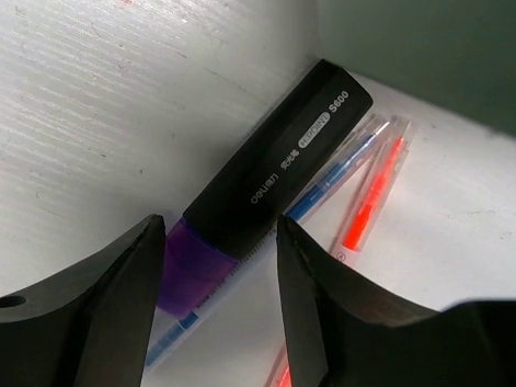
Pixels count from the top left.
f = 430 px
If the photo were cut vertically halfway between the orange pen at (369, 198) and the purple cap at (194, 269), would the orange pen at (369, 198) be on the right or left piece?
Right.
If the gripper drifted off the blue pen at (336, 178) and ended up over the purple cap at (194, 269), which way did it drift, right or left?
Left.
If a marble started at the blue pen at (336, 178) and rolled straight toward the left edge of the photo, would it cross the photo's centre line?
Yes.
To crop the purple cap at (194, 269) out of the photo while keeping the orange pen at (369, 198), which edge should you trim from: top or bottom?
Bottom.
